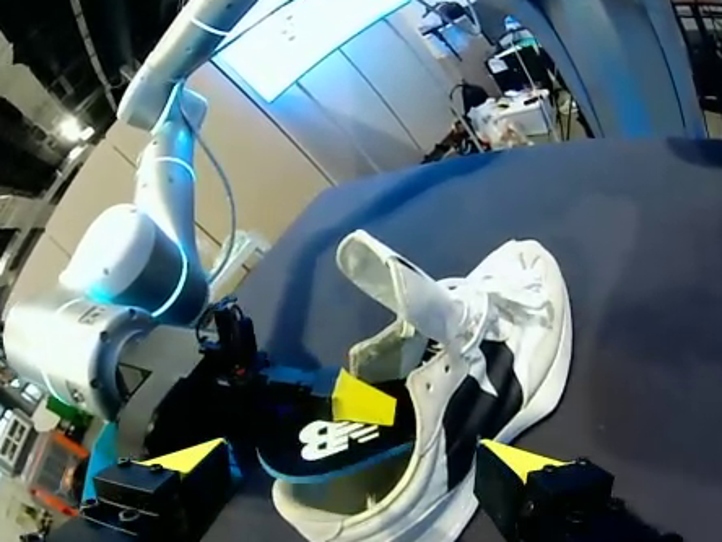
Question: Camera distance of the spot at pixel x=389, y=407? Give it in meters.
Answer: The depth is 0.185 meters.

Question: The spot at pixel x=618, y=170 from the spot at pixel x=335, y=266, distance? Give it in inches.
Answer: Estimated: 19.4 inches.

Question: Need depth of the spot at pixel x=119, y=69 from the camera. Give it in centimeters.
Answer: 345.0 centimeters from the camera.

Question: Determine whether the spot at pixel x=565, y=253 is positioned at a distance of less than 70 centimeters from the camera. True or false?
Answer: true

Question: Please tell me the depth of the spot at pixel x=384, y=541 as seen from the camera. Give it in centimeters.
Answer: About 15.6 centimeters from the camera.

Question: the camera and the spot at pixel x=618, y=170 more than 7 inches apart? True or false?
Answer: true

